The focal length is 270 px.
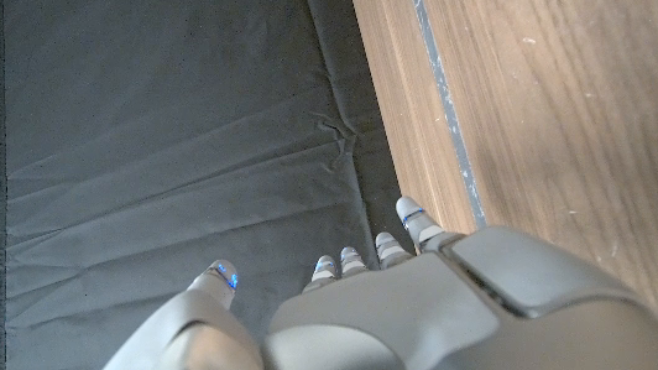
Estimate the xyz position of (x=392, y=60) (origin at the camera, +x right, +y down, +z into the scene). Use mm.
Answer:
(84, -153, 389)

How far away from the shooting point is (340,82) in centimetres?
53.7

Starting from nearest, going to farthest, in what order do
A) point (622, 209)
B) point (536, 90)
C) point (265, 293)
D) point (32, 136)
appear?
point (622, 209) < point (536, 90) < point (265, 293) < point (32, 136)

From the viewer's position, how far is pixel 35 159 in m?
0.562

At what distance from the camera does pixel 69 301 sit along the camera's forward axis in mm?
491

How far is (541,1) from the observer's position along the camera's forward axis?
141 millimetres

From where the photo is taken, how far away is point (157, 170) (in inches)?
20.90

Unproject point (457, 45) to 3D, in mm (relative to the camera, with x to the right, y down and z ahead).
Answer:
(95, -96, 222)

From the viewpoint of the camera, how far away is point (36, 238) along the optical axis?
1.717 ft

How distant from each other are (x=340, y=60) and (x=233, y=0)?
0.871 ft

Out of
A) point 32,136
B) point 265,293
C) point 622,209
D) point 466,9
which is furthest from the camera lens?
point 32,136

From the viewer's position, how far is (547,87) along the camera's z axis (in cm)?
14.7

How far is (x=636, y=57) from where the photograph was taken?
10.7cm

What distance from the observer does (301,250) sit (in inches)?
19.06

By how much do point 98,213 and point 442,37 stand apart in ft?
2.118

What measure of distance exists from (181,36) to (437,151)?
0.575 m

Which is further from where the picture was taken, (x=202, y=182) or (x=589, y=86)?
(x=202, y=182)

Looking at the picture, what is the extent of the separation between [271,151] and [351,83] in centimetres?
19.2

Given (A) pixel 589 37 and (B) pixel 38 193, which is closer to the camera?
(A) pixel 589 37

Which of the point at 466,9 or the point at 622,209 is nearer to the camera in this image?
the point at 622,209

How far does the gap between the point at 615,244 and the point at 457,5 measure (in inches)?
6.60

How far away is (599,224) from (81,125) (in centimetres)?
79.8

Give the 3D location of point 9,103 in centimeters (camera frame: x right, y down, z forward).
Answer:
(-73.3, -17.1, 59.8)
